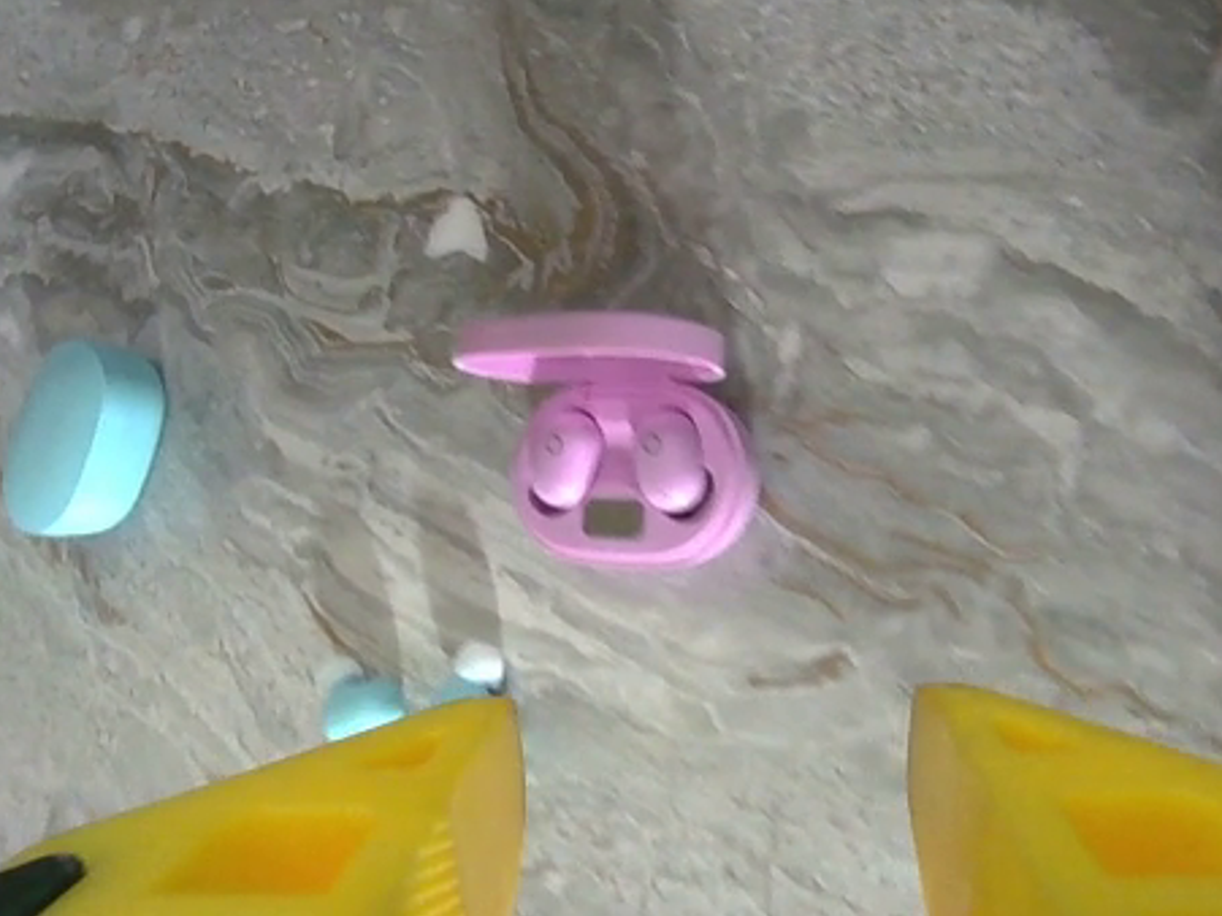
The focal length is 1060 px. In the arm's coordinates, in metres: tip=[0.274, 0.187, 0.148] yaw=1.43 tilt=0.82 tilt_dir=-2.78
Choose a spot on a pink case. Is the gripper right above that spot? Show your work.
Pink case: pixel (583, 348)
Where the gripper would land: (1021, 667)
Gap right in the picture ≈ -0.064 m
Gap up in the picture ≈ 0.061 m
Picture right, in the arm's axes = (cos(yaw), sin(yaw)) = (cos(1.43), sin(1.43)) = (0.140, 0.990)
Picture up, in the arm's axes = (-sin(yaw), cos(yaw)) = (-0.990, 0.140)
Move = gap right × picture right + gap up × picture up = -0.064 × (0.140, 0.990) + 0.061 × (-0.990, 0.140) = (-0.069, -0.055) m
Goal = tip + move = (0.274, 0.187) + (-0.069, -0.055) = (0.205, 0.132) m
Distance to move = √((-0.069)² + (-0.055)²) = 0.088 m
Lined up (within 0.02 m)? 0.088 ≥ 0.02, so no
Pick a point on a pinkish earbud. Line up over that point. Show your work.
Pinkish earbud: pixel (667, 443)
Where the gripper would land: (1021, 667)
Gap right in the picture ≈ -0.064 m
Gap up in the picture ≈ 0.046 m
Picture right, in the arm's axes = (cos(yaw), sin(yaw)) = (cos(1.43), sin(1.43)) = (0.140, 0.990)
Picture up, in the arm's axes = (-sin(yaw), cos(yaw)) = (-0.990, 0.140)
Move = gap right × picture right + gap up × picture up = -0.064 × (0.140, 0.990) + 0.046 × (-0.990, 0.140) = (-0.054, -0.057) m
Goal = tip + move = (0.274, 0.187) + (-0.054, -0.057) = (0.220, 0.130) m
Distance to move = √((-0.054)² + (-0.057)²) = 0.079 m
Lined up before the move (within 0.02 m)? 0.079 ≥ 0.02, so no
